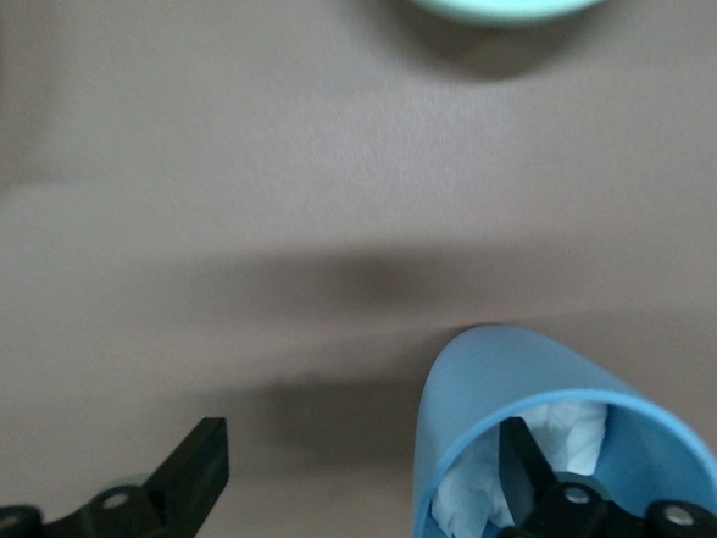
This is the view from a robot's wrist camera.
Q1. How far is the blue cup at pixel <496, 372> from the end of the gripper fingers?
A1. about 5.0 centimeters

